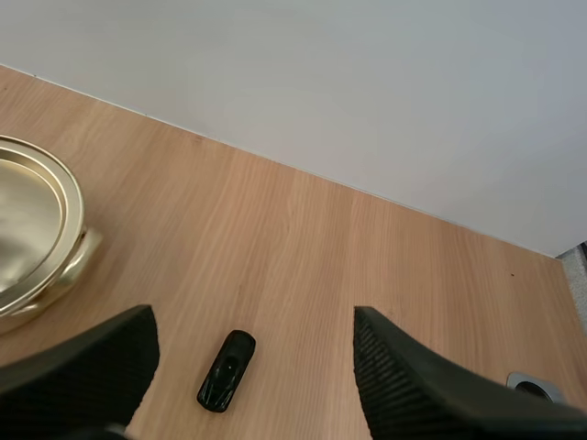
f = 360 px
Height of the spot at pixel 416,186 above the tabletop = 4cm
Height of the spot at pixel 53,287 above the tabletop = 8cm
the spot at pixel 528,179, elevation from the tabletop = 11cm
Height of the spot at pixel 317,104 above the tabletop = 10cm
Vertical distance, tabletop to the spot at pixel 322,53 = 16cm
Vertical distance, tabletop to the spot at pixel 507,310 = 0cm
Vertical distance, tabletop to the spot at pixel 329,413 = 0cm
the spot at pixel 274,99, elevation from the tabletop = 9cm
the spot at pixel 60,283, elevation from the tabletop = 8cm
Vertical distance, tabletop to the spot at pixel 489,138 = 14cm
